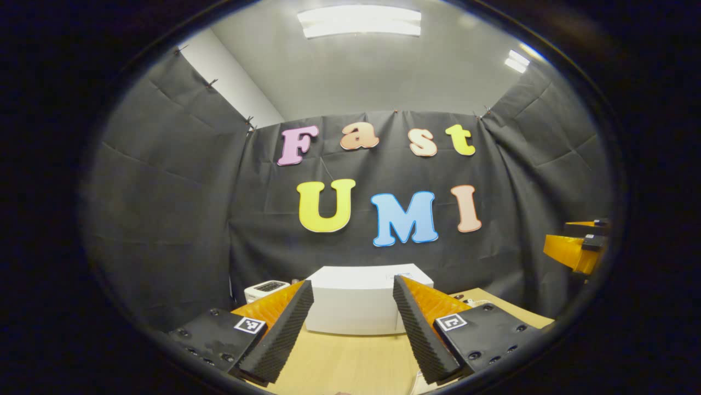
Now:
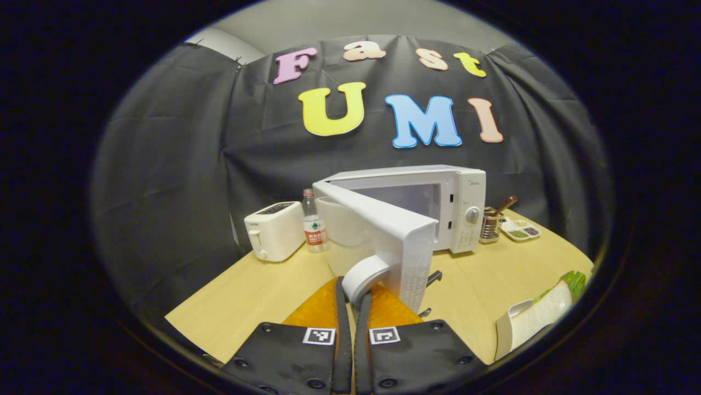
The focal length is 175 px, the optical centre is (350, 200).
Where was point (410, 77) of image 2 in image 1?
[398, 169]
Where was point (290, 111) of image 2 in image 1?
[289, 200]
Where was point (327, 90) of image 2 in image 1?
[322, 185]
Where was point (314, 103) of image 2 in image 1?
[309, 197]
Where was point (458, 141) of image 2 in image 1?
[434, 237]
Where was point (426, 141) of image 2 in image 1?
[403, 240]
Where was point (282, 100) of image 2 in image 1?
[283, 186]
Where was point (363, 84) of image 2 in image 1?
[354, 182]
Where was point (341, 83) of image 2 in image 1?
[334, 178]
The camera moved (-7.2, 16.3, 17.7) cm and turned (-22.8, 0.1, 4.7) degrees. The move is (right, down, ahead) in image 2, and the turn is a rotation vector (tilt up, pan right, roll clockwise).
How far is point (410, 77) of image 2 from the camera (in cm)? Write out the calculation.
Match in image 1: (398, 169)
Lens distortion: too large to triangulate
Depth by eye: about 66.4 cm
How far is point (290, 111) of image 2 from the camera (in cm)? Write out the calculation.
Match in image 1: (289, 200)
Lens distortion: too large to triangulate
Depth by eye: about 74.4 cm
